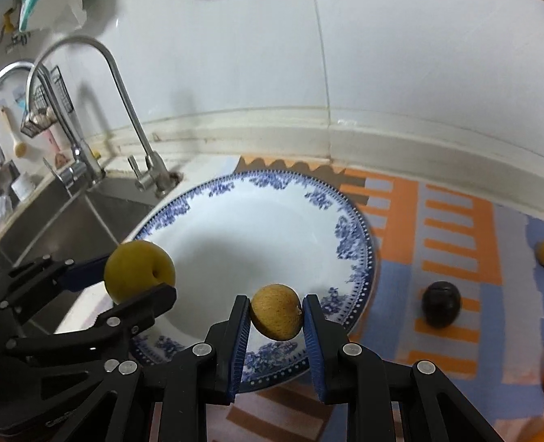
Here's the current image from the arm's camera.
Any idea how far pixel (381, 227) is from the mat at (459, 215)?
About 8.5 centimetres.
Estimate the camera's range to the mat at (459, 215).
About 18.8 centimetres.
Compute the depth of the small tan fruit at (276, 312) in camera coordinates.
About 10.5 centimetres.
